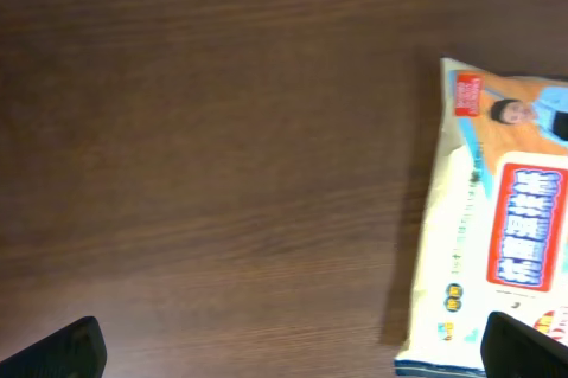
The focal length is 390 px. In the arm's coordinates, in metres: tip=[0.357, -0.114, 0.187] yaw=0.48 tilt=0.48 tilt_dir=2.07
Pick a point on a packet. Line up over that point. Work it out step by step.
Packet: at (534, 129)
Going straight down, the gripper lands at: (297, 251)
Error right in the image ≈ 0.157 m
Error up in the image ≈ 0.086 m
Image right, in the arm's axes = (cos(yaw), sin(yaw)) = (cos(0.48), sin(0.48)) = (0.887, 0.462)
Image up, in the arm's axes = (-sin(yaw), cos(yaw)) = (-0.462, 0.887)
Move = error right * image right + error up * image up = 0.157 * (0.887, 0.462) + 0.086 * (-0.462, 0.887) = (0.100, 0.149) m
Target = tip + move = (0.357, -0.114) + (0.100, 0.149) = (0.457, 0.035) m
Distance to move = sqrt(0.100^2 + 0.149^2) = 0.179 m
Lined up already (within 0.02 m)? 0.179 >= 0.02, so no
